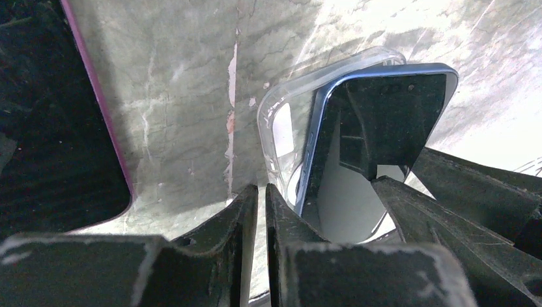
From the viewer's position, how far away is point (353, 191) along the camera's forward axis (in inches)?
7.02

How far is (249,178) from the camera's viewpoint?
0.145m

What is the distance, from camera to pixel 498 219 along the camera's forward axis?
0.152 meters

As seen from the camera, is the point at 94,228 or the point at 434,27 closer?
the point at 94,228

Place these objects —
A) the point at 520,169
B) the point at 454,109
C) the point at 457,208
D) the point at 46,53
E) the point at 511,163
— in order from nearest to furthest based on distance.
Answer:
the point at 46,53
the point at 457,208
the point at 454,109
the point at 511,163
the point at 520,169

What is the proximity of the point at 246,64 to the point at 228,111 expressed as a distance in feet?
0.066

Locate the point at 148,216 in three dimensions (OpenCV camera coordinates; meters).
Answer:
(-0.055, 0.029, 0.127)

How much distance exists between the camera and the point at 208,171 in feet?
0.418

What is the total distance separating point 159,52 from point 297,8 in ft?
0.165

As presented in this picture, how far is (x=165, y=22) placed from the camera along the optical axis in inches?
3.26

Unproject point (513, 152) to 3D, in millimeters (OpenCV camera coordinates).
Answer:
(328, -1, 375)

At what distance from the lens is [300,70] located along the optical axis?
11.8 centimetres

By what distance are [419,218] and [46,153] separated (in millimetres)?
160

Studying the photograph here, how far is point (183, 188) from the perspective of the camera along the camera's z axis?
12.7cm

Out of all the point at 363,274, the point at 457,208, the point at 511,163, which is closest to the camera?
the point at 363,274

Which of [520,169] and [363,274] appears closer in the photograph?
[363,274]

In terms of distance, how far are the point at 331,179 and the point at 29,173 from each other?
0.134 m

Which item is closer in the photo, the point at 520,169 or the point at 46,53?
the point at 46,53

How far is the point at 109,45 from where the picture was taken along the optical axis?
0.080 metres

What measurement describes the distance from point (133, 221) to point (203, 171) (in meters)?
0.038

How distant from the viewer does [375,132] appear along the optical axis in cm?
14.4

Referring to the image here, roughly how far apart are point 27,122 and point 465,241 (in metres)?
0.169

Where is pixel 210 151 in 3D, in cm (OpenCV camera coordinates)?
(-2.6, -0.1, 12.1)
